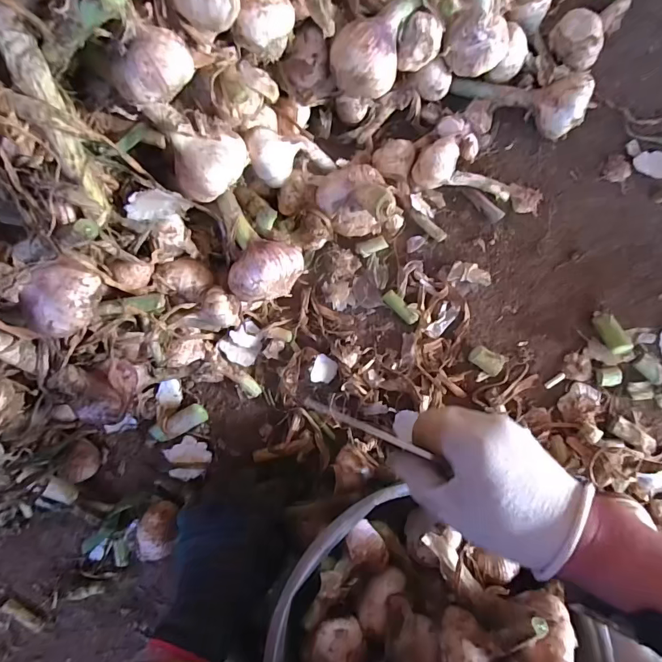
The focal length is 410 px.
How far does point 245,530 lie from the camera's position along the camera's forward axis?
34.8 centimetres

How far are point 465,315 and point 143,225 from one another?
0.33 meters

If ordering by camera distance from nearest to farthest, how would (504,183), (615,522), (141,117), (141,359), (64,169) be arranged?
(615,522) → (64,169) → (141,117) → (141,359) → (504,183)

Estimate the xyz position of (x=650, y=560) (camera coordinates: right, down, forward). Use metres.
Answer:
(0.167, 0.120, 0.212)

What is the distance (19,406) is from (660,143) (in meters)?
0.69

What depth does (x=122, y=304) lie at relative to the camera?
357 mm

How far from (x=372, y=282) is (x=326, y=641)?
1.111 feet

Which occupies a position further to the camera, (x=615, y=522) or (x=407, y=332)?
(x=407, y=332)

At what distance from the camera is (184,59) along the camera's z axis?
0.29 meters

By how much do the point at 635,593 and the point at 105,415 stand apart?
0.41m

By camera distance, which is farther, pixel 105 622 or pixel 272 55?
pixel 105 622

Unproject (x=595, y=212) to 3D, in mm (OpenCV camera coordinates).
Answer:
(291, -130, 445)

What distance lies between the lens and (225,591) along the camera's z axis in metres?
0.32

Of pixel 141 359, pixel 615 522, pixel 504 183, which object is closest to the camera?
pixel 615 522

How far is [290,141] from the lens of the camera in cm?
39.1

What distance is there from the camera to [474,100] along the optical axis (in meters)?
0.44

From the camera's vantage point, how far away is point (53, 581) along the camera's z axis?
0.47 metres

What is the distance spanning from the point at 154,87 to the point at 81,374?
9.65 inches

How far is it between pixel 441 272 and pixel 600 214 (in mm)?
184

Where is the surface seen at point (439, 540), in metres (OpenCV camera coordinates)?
(0.091, 0.176, 0.340)

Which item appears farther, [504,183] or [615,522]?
[504,183]

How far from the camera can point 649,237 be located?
0.44m

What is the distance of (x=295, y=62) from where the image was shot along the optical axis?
411 millimetres
